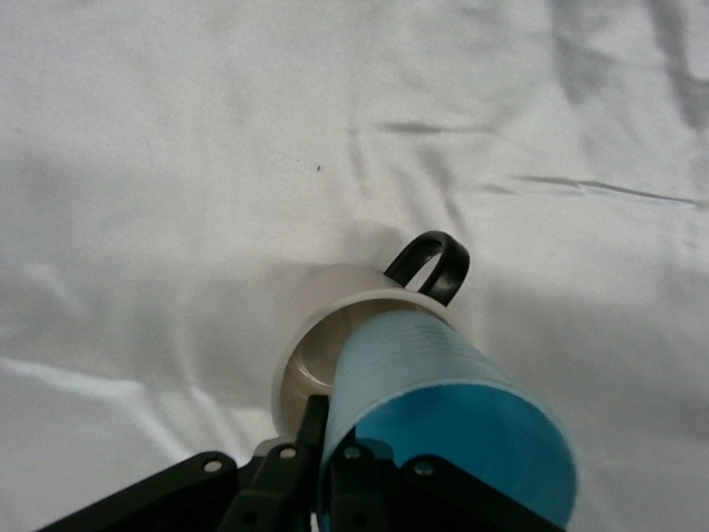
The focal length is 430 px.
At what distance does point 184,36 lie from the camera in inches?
8.87

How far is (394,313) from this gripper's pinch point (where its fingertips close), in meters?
0.060

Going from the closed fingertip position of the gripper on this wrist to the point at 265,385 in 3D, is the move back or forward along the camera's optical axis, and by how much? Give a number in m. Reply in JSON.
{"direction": "forward", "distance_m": 0.105}

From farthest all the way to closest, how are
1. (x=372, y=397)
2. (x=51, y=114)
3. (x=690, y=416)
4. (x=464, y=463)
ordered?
(x=690, y=416) → (x=51, y=114) → (x=464, y=463) → (x=372, y=397)

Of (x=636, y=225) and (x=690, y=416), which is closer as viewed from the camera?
(x=636, y=225)

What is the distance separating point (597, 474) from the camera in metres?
0.333

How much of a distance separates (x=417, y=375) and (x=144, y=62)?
21.7cm

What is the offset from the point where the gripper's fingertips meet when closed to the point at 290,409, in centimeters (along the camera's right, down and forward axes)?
(-2.2, 0.4, 4.0)

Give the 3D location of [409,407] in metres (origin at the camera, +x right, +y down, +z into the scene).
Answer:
(0.024, 0.064, 0.199)

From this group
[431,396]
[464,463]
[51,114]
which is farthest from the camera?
[51,114]

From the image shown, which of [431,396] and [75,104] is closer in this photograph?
[431,396]

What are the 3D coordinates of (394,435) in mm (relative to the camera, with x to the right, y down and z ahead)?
(16, 73, 191)

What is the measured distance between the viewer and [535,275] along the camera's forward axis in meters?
0.291

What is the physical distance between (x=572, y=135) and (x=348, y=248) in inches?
6.44

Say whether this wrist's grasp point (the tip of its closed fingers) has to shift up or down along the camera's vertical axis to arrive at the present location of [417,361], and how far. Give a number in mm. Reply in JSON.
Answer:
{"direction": "up", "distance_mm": 35}

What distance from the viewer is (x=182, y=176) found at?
0.782 feet

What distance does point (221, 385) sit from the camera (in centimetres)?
26.4

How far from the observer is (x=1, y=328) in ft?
0.772

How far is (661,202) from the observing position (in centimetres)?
29.9

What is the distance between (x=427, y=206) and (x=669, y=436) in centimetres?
27.7

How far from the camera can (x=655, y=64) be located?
0.279 m

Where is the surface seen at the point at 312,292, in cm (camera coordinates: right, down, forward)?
(-2.5, 1.2, 24.0)

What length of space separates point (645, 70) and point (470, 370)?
0.899 ft

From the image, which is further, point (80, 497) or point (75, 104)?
point (80, 497)

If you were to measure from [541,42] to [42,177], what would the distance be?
0.297 metres

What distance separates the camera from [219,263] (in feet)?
0.822

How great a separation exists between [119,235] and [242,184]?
74 millimetres
